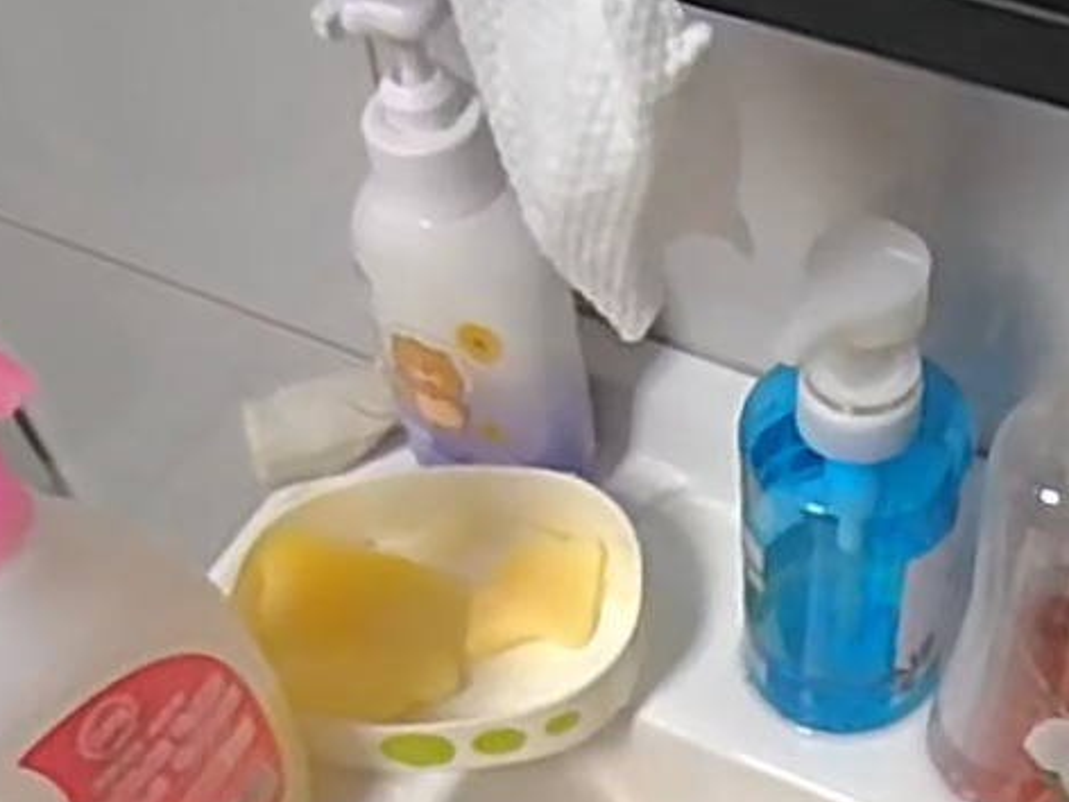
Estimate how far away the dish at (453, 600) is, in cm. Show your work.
Edge pixels: (214, 579), (642, 579)
True size ≈ 14.9 cm
Size in the image = 642 - 214 = 428 px
Focal length ≈ 1600 px
Depth = focal length × true size / size in the image = 1600 × 14.9 / 428 = 55.7 cm
